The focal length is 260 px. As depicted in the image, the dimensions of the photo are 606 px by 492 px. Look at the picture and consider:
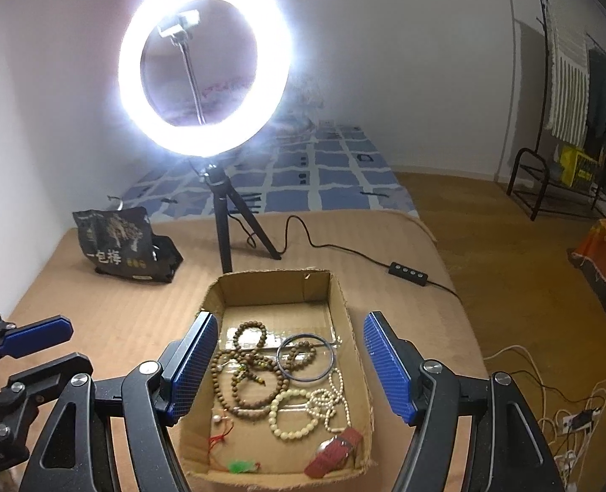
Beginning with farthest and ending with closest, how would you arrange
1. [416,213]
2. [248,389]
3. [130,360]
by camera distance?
[416,213]
[130,360]
[248,389]

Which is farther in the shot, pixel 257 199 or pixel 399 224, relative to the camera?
pixel 257 199

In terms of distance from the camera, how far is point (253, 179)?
79.2 centimetres

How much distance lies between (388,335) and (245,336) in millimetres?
268

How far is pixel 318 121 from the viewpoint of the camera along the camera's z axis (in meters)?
1.033

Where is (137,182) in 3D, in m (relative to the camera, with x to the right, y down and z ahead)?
(-0.690, -0.267, 0.907)

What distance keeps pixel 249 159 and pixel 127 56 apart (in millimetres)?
724

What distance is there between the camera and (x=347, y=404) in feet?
0.818

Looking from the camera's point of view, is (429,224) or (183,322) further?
(429,224)

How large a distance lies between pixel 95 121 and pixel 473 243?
1.619 m

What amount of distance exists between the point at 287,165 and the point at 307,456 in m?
0.850

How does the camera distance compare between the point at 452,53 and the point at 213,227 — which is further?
the point at 452,53

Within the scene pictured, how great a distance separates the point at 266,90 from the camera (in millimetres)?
251

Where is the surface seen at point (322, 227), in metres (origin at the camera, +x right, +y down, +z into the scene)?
(0.040, -0.038, 0.542)

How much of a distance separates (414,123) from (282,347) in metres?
1.598

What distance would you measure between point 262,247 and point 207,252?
11.3cm

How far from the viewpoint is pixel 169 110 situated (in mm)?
293

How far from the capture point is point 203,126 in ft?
0.980

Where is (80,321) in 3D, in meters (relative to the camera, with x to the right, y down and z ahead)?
(-0.413, 0.142, 0.336)

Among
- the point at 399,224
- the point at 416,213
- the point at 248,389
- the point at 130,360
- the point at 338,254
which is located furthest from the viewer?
the point at 416,213

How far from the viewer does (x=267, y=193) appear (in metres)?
0.712

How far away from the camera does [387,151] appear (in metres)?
1.538

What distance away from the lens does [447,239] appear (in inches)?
41.17
